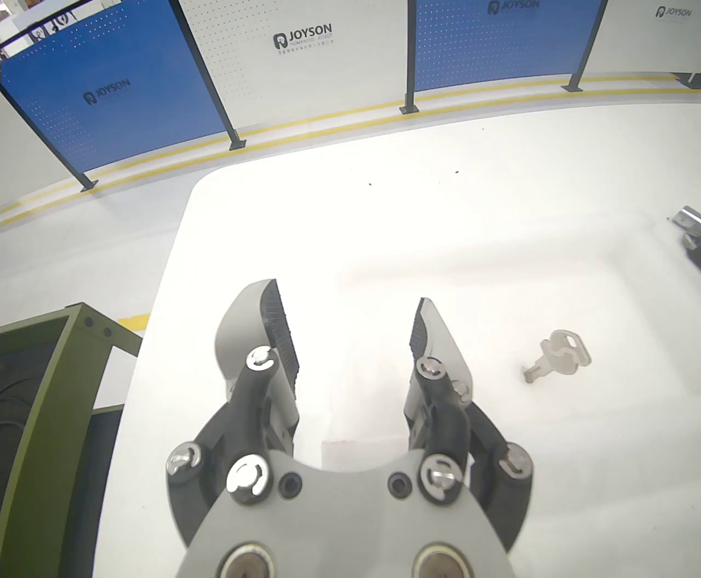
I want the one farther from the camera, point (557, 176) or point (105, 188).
Point (105, 188), I'd say.

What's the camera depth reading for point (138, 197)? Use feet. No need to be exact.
Somewhere near 7 ft.

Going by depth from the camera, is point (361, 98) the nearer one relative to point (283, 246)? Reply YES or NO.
NO

